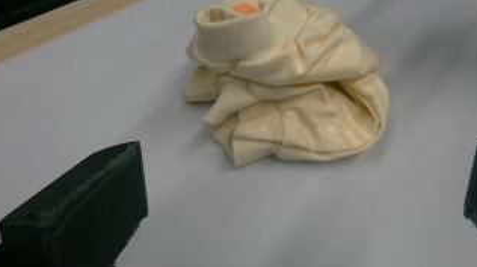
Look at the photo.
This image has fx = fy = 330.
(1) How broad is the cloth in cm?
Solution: roughly 13.5 centimeters
